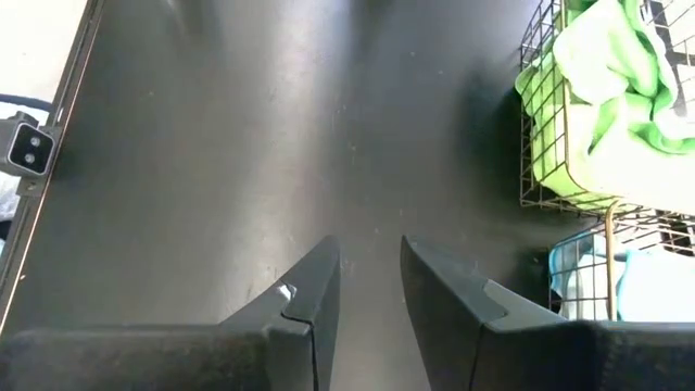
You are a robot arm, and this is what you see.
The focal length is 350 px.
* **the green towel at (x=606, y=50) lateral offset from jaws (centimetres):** right 24.1
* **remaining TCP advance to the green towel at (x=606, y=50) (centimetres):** 27.3
